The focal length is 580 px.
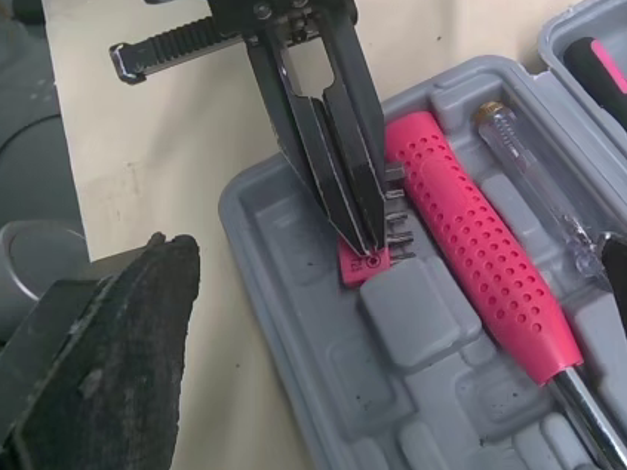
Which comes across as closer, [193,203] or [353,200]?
[353,200]

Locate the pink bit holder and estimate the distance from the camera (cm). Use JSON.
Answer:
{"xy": [363, 270], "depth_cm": 18.5}

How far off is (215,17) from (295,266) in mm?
83

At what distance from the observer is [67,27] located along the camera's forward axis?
300 millimetres

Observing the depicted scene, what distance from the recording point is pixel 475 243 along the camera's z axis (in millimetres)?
176

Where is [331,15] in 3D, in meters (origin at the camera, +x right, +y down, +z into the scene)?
(0.005, -0.059, 0.155)

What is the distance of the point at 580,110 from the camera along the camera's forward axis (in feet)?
0.622

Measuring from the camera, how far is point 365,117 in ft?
0.536

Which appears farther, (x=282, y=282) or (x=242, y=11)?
(x=282, y=282)

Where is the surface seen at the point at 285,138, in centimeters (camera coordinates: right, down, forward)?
(-0.8, -2.8, 17.0)

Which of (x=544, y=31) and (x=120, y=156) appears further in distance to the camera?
(x=120, y=156)

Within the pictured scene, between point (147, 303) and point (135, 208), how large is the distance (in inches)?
6.54

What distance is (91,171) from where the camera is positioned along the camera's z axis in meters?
0.253

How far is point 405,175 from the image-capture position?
0.646 feet

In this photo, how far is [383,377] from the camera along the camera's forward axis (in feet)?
0.572

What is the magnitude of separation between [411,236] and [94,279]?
0.424 feet

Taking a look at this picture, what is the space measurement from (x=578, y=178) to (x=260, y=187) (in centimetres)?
10.7

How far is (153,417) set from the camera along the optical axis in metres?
0.079
